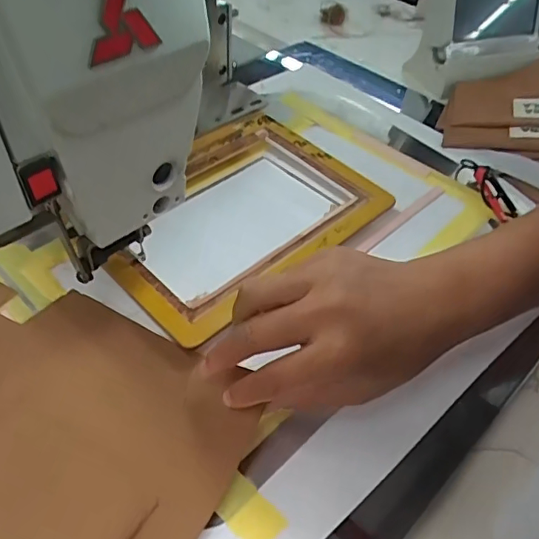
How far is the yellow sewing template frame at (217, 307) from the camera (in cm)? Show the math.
Opposite edges: (128, 295), (325, 151)
Actual span ≈ 20.1 cm
Span in the image = √((325 - 128)² + (295 - 151)²) = 244 px
Focal length ≈ 520 px
Distance from the camera = focal length · actual span / span in the image = 520 · 20.1 / 244 = 42.8 cm
